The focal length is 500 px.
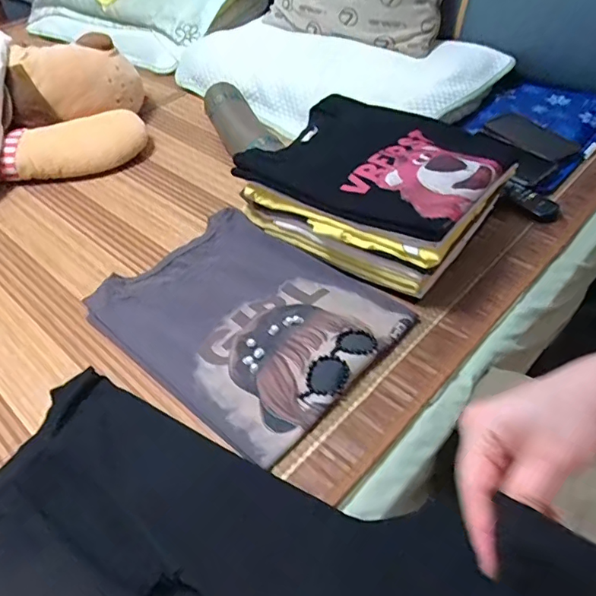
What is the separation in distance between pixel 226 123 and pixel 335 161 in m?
0.380

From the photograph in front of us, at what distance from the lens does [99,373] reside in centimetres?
62.8

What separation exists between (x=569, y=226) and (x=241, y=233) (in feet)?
1.784

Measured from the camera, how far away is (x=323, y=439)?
0.545m

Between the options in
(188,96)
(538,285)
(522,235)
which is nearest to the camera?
(538,285)

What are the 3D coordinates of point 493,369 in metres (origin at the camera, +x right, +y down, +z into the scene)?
(0.241, 0.087, 0.619)

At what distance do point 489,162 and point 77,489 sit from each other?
0.639 metres

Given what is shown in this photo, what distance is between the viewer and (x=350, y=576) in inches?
15.97

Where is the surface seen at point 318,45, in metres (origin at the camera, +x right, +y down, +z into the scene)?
(0.051, -0.622, 1.239)

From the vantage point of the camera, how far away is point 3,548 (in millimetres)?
466

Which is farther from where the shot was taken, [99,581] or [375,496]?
[375,496]

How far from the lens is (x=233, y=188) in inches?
35.93

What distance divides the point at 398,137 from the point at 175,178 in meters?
0.440

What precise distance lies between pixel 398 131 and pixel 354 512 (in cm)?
55.0

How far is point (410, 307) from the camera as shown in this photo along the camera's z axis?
26.29 inches

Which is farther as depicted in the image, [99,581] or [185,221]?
[185,221]

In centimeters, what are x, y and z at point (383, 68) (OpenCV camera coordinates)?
(19.8, -53.0, 116.3)

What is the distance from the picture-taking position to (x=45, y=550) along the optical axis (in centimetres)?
46.2

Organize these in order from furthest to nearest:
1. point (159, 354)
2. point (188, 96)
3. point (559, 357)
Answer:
point (188, 96), point (559, 357), point (159, 354)

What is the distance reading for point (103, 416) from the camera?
1.851 feet

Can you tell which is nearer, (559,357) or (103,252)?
(103,252)

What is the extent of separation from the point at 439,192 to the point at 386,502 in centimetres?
37.8

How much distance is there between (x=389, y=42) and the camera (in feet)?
3.682
